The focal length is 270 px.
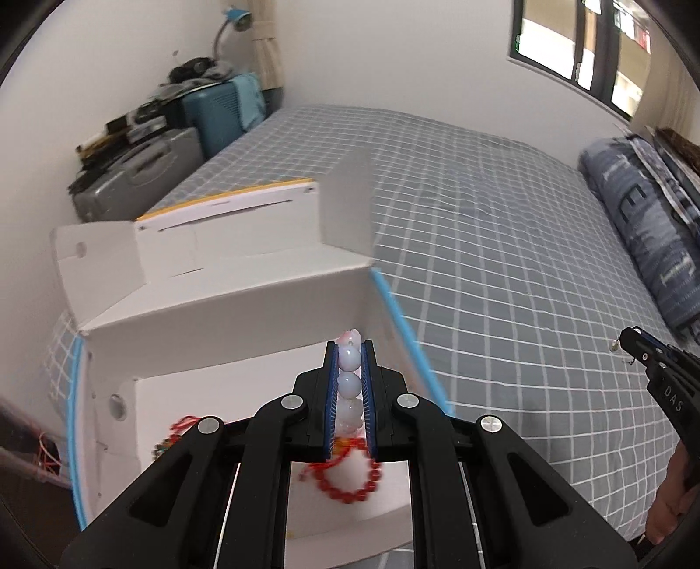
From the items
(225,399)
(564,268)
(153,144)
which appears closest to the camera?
(225,399)

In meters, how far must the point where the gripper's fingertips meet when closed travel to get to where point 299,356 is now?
0.203

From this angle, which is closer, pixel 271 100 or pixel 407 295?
pixel 407 295

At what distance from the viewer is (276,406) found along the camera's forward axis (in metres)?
0.072

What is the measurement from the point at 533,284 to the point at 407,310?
0.926 ft

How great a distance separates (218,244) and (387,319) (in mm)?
327

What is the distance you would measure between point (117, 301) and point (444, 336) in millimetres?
458

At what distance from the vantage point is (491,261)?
46.5cm

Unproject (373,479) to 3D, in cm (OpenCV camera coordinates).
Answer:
(2.6, 19.6, 22.3)

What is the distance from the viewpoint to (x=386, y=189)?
628mm

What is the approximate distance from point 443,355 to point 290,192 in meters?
0.351

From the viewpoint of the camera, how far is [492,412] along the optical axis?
0.890 feet

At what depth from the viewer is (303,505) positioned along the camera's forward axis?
0.202m

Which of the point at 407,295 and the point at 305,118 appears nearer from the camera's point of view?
the point at 407,295

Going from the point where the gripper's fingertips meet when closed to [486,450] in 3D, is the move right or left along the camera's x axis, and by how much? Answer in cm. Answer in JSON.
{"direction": "right", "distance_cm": 3.5}

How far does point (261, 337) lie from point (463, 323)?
27.3cm

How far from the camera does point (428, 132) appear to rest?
864 millimetres

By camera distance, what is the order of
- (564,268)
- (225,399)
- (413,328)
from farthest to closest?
(564,268) → (413,328) → (225,399)

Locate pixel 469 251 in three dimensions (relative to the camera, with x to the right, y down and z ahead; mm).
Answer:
(234, -69, 479)

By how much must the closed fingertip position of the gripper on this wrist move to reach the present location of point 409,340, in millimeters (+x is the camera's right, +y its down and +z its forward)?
(50, 8, 80)

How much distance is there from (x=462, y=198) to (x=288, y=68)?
3.222 feet

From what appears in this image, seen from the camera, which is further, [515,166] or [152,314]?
[515,166]

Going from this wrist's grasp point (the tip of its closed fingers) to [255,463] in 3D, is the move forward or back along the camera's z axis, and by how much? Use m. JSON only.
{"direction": "back", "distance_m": 0.081}

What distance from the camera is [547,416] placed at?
256 millimetres

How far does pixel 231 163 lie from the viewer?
0.705 meters

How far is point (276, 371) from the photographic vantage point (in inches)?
11.96

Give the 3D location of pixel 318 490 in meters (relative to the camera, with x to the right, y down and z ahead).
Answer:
(-0.030, 0.206, 0.215)
